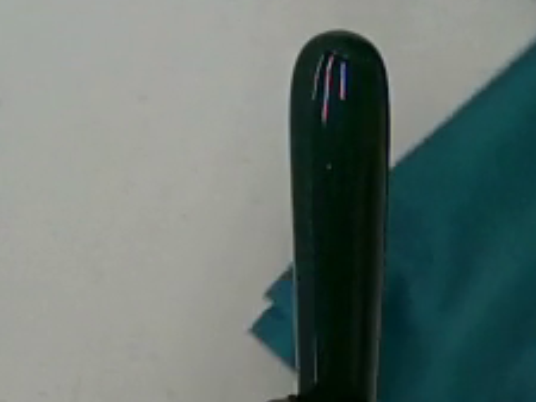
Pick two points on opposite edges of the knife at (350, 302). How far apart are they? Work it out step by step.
Real span ≈ 1.3 cm
Edge pixels: (297, 304), (380, 301)
Apparent span = √((380 − 297)² + (304 − 301)²) = 83 px
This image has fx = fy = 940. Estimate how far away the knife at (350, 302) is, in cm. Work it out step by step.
Depth = focal length × real span ÷ apparent span = 940 × 1.3 ÷ 83 = 14.7 cm
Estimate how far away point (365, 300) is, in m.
0.14
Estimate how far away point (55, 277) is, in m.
0.34
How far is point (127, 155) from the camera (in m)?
0.32
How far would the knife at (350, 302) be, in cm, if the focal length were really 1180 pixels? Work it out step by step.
Depth = focal length × real span ÷ apparent span = 1180 × 1.3 ÷ 83 = 18.5 cm
